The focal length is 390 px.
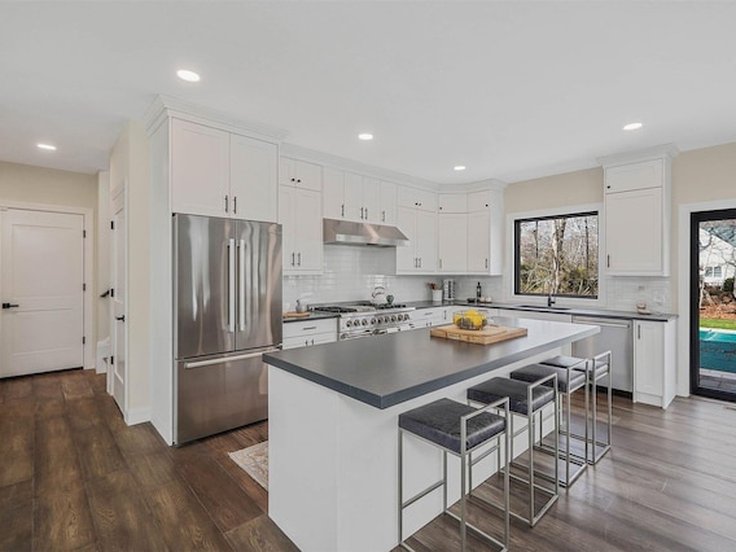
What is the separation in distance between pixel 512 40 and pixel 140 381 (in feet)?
12.7

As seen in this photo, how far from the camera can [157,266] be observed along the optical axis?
11.1 feet

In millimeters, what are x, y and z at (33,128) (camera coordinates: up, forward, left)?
(1349, 3708, 3064)

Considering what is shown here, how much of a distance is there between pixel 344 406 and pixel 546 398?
4.24ft

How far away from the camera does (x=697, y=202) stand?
400 cm

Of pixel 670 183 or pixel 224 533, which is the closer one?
pixel 224 533

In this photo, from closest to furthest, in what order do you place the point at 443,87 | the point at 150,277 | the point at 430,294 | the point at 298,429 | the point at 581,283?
1. the point at 298,429
2. the point at 443,87
3. the point at 150,277
4. the point at 581,283
5. the point at 430,294

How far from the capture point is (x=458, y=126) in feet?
11.5

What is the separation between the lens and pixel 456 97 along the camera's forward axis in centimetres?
293

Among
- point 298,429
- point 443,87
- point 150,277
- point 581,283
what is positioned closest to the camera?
point 298,429

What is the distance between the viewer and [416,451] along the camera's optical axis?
6.77 ft

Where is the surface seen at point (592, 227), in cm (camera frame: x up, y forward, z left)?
(63, 493, -290)

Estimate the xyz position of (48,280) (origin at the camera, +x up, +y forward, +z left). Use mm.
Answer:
(-59, 5224, 4122)

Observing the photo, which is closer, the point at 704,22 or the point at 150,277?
the point at 704,22

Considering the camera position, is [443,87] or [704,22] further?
[443,87]

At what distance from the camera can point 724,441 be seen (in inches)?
118

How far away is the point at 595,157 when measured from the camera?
4.35 metres

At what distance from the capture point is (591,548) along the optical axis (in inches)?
74.5

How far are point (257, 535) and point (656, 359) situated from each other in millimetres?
3923

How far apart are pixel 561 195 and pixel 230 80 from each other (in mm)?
4243

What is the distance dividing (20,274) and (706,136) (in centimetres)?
784

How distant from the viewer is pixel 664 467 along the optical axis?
263 centimetres

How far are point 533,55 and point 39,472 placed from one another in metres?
4.19
